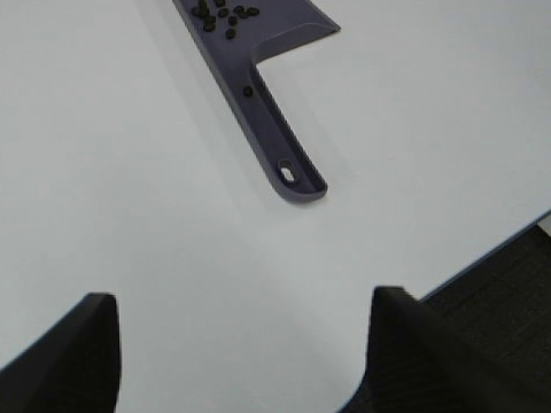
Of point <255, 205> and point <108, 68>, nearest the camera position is point <255, 205>.
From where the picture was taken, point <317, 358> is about 0.34 meters away.
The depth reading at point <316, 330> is 0.35 meters.
